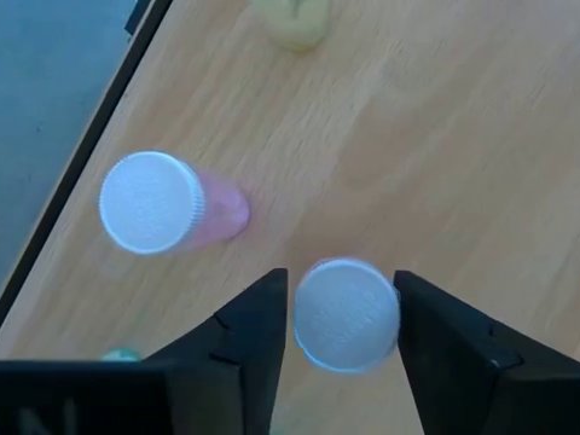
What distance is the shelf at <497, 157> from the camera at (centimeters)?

14 cm.

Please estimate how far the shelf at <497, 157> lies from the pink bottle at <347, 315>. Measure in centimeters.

10 cm.

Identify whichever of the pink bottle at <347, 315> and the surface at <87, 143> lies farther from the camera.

The surface at <87, 143>.

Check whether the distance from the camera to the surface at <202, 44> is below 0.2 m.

Yes.

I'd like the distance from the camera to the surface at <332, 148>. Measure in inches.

6 in.

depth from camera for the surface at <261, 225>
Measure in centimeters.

16 cm.

